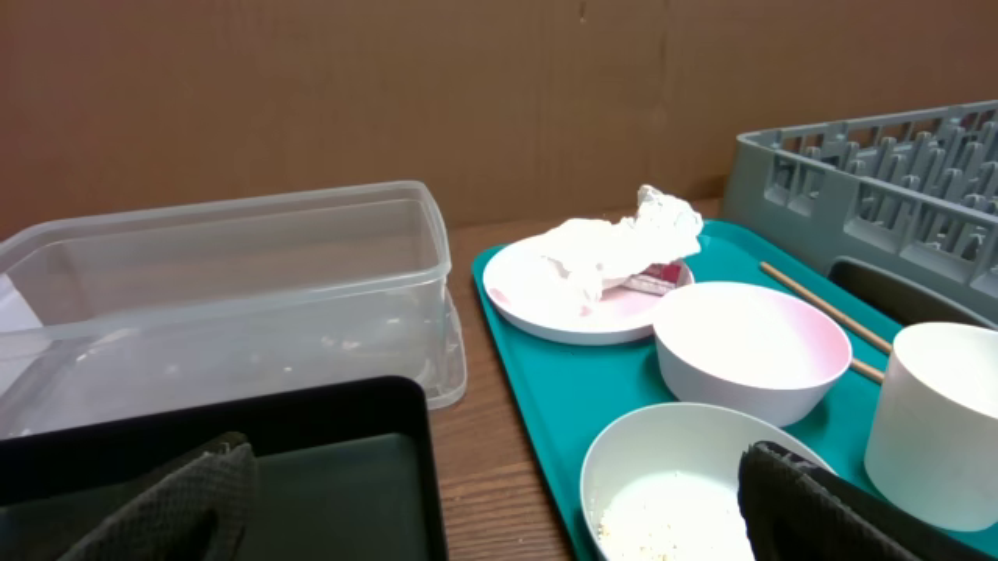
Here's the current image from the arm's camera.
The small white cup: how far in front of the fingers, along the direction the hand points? Ignoring sideways offset, the small white cup is ahead of the fingertips along the gripper's pointing direction by 4 inches.
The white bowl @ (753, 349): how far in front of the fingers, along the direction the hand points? Ignoring sideways offset, the white bowl @ (753, 349) is ahead of the fingertips along the gripper's pointing direction by 9 inches.
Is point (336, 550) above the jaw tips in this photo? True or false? False.
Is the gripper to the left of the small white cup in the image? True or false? true
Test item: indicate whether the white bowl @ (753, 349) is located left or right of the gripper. The white bowl @ (753, 349) lies to the gripper's right.
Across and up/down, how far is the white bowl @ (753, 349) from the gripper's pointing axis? The alignment correction needed for the white bowl @ (753, 349) in the tool frame is 7 inches to the right and 5 inches down.
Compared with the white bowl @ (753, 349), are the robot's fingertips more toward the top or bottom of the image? The robot's fingertips are nearer the bottom of the image than the white bowl @ (753, 349).
